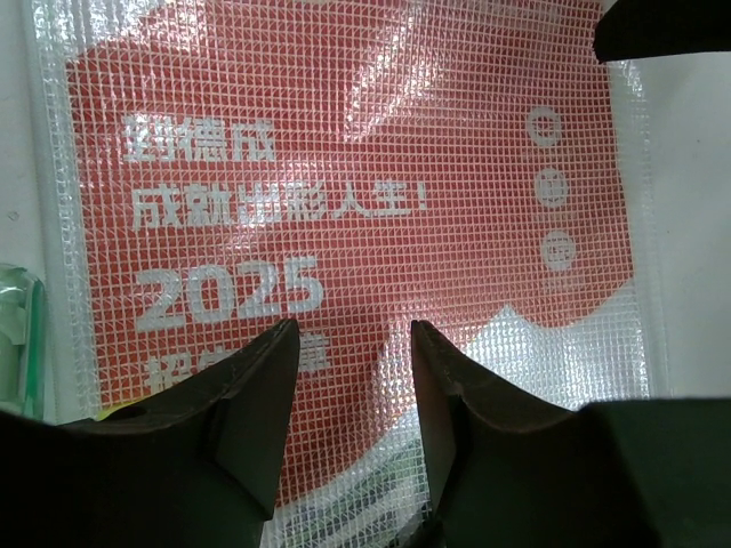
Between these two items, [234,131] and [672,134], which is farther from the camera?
[672,134]

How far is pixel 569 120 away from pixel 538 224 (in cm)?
4.9

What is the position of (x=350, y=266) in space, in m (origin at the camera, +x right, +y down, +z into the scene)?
(-0.007, -0.005, 0.160)

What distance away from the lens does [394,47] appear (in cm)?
16.7

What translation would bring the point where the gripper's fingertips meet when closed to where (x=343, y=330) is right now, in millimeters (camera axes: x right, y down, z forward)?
(-3, 2, 9)

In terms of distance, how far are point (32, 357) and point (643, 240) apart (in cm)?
23.8

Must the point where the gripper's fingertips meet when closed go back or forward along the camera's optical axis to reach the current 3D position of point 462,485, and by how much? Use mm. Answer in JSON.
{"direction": "back", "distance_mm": 81}

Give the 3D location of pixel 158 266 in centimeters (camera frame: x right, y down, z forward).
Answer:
(-6.6, -0.4, 14.0)

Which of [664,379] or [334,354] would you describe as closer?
[334,354]

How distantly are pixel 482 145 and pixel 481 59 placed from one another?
3.5 cm

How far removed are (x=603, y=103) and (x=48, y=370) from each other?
23.6 centimetres

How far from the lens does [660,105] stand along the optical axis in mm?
211

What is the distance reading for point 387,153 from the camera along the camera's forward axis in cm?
16.4

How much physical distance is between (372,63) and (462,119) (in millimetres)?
40

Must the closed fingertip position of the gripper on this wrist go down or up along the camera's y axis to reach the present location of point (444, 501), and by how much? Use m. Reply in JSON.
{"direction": "down", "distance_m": 0.026}

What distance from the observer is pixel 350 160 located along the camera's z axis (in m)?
0.162

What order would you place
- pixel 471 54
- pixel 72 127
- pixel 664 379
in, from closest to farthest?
pixel 72 127 < pixel 471 54 < pixel 664 379

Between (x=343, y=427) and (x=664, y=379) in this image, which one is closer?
(x=343, y=427)

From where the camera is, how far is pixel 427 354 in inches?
4.28

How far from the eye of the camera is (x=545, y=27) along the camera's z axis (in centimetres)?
18.9

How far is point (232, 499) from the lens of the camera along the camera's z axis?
0.081 meters

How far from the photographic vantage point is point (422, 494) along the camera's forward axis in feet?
0.542

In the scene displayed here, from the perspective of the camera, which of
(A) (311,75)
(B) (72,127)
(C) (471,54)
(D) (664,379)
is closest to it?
(B) (72,127)

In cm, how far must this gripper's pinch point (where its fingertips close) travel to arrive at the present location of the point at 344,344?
1.1

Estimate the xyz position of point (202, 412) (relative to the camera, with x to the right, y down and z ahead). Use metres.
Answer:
(-0.027, 0.022, 0.074)

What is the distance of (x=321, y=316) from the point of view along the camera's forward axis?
15.5 centimetres

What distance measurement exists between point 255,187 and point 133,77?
0.160 ft
